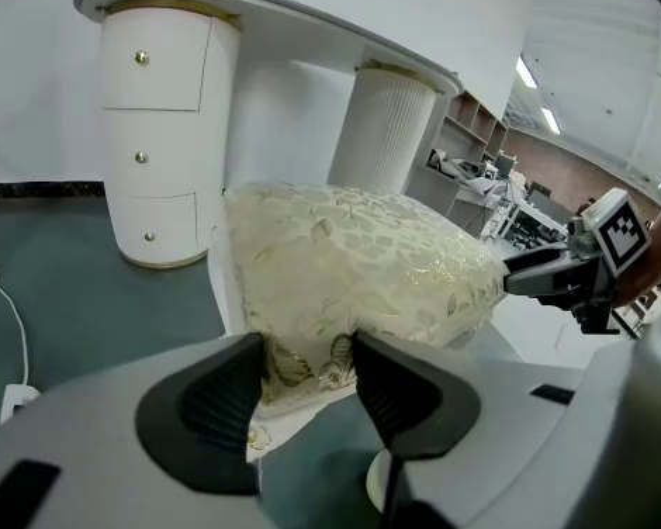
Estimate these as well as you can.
Taking 2000 mm as the threshold, is the spot at pixel (336, 166) beyond it from the camera? no
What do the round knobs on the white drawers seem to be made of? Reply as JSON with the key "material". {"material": "metal"}
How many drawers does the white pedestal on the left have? Three drawers
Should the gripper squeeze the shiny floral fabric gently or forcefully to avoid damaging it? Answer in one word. Gently
Between the drawer pedestal @ (153, 135) and the spot at pixel (367, 173), which is at greater depth? Answer in a sentence. Between the drawer pedestal @ (153, 135) and the spot at pixel (367, 173), the more distant from the lens is the spot at pixel (367, 173).
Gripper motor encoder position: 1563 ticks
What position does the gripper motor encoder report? 1563 ticks
Does the spot at pixel (253, 48) lie beyond 260 mm of the camera? yes
how far away is the spot at pixel (189, 183) from the camera in this shot
Roughly is fine. Answer in a sentence. The estimated depth of the spot at pixel (189, 183) from the camera is 461 mm.
